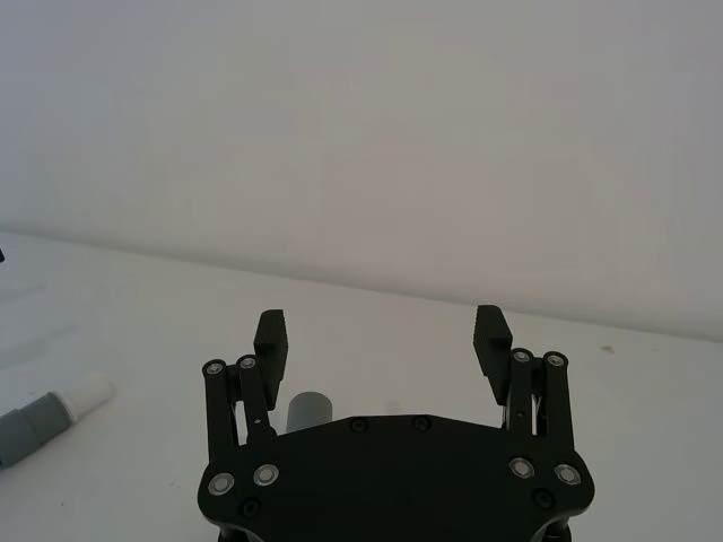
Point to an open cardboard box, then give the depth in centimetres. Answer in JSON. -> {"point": null, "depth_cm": null}
